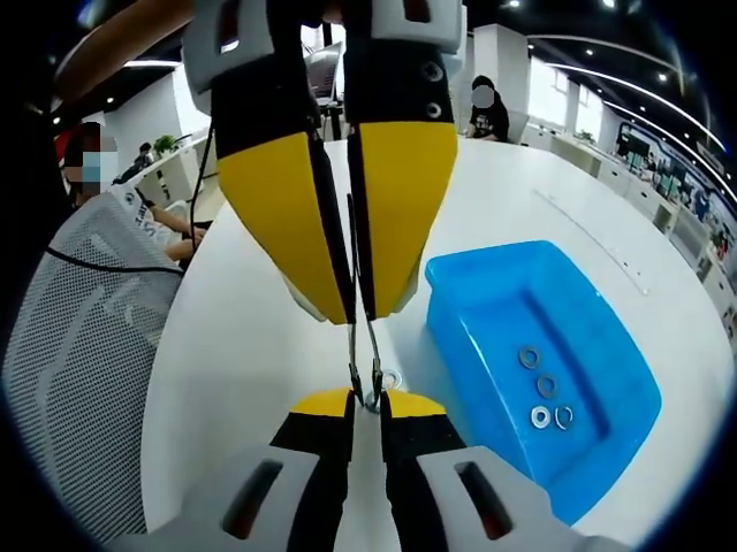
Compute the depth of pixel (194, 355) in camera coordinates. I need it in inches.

The depth is 6.0 in.

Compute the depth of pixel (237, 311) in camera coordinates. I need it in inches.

The depth is 7.4 in.

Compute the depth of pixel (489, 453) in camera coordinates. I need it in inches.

The depth is 2.1 in.

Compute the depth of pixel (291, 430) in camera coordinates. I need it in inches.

The depth is 2.7 in.

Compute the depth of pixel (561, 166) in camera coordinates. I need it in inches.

The depth is 23.0 in.

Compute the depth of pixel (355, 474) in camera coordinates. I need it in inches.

The depth is 4.0 in.

